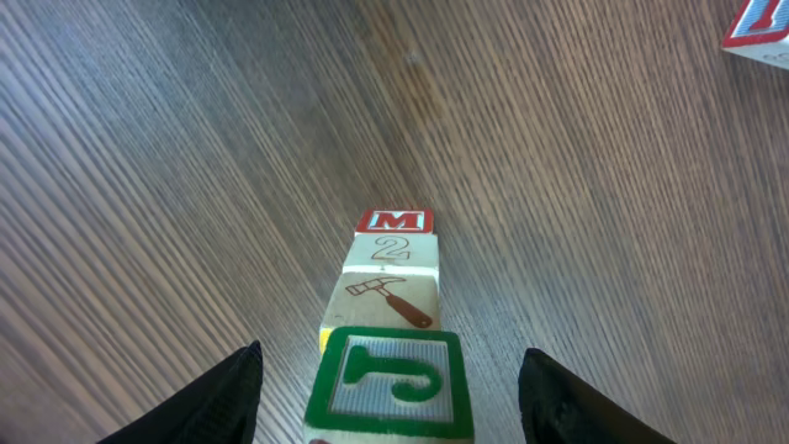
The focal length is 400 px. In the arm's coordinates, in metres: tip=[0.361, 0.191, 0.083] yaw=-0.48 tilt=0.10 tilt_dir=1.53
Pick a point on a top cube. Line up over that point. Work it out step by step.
Top cube: at (382, 221)
Going straight down, the gripper lands at: (400, 229)
Offset right in the image ≈ -0.007 m
Offset up in the image ≈ 0.010 m
Image right, in the arm's axes = (cos(yaw), sin(yaw)) = (cos(-0.48), sin(-0.48)) = (0.887, -0.462)
Image up, in the arm's axes = (-sin(yaw), cos(yaw)) = (0.462, 0.887)
Move = offset right · image right + offset up · image up = -0.007 · (0.887, -0.462) + 0.010 · (0.462, 0.887) = (-0.002, 0.012) m
Target = tip + move = (0.361, 0.191) + (-0.002, 0.012) = (0.359, 0.203) m
Distance to move = √((-0.002)² + 0.012²) = 0.012 m
Lined up before moving (within 0.02 m)? 0.012 < 0.02, so yes
